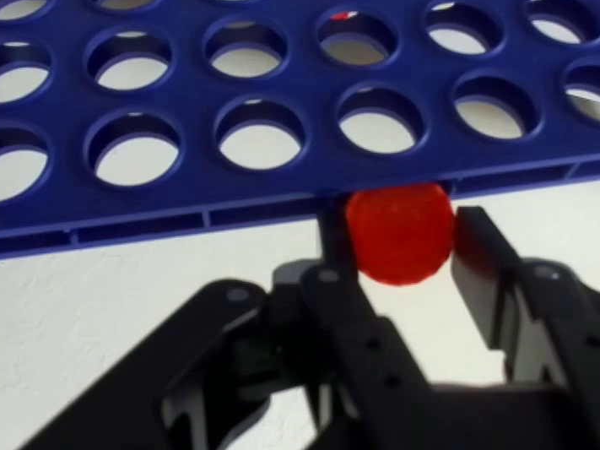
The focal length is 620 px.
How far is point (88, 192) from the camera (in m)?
0.16
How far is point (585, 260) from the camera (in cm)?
64.1
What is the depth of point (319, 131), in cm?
17.2
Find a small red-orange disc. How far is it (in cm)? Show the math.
Pixel: (400, 218)
Opposite edges: (396, 187), (407, 284)
Size in the image = sqrt((407 - 396)^2 + (284 - 187)^2) = 98 px
Actual size: about 2.5 cm
Distance = focal length * actual size / size in the image = 620 * 2.5 / 98 = 15.8 cm
